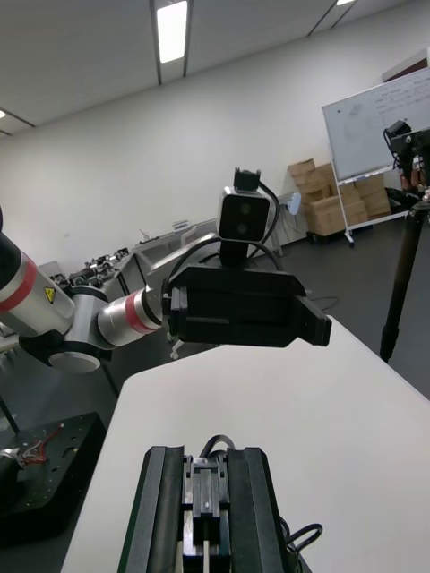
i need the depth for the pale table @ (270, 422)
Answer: 30.3 inches
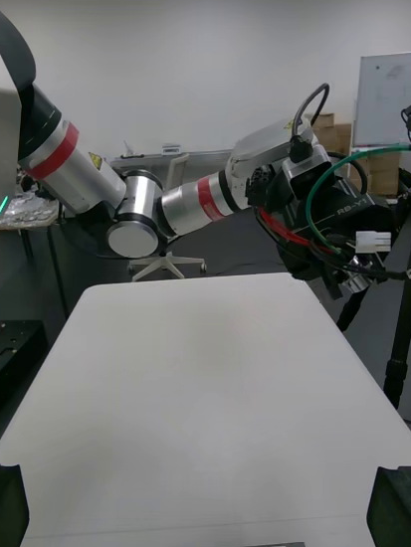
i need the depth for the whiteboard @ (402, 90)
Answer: 159.8 inches
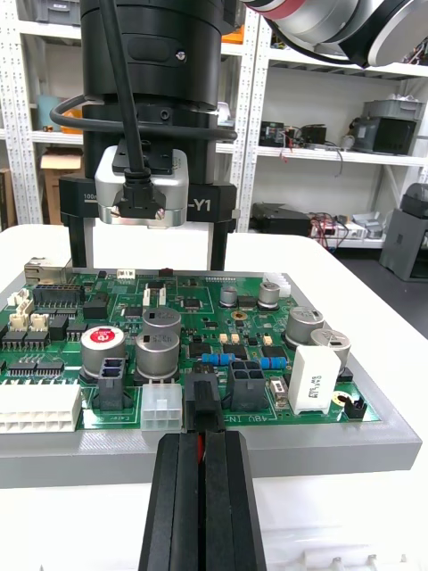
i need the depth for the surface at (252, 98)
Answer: 82.1 inches
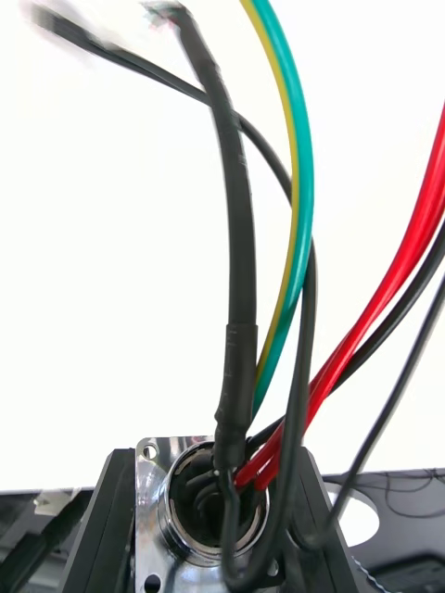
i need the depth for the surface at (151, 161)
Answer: 5.4 inches
